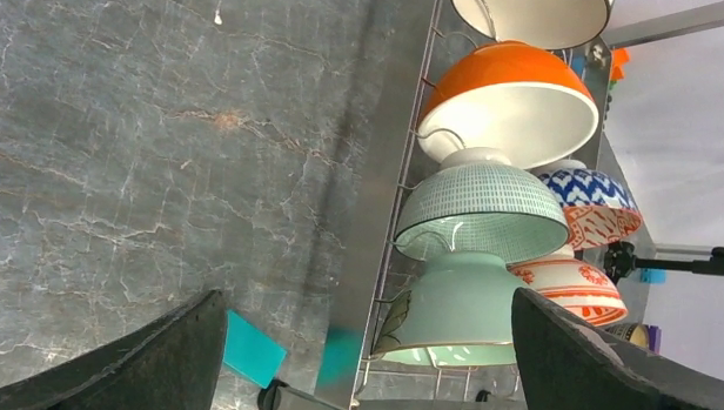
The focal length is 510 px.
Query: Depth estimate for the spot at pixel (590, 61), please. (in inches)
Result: 20.8 inches
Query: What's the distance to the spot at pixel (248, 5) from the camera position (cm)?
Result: 30.8 centimeters
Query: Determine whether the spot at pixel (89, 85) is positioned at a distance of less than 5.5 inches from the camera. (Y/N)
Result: N
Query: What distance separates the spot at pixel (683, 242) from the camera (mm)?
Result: 920 millimeters
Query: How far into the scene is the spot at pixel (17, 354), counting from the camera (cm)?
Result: 22.3 centimeters
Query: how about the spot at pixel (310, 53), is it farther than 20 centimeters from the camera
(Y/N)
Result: Y
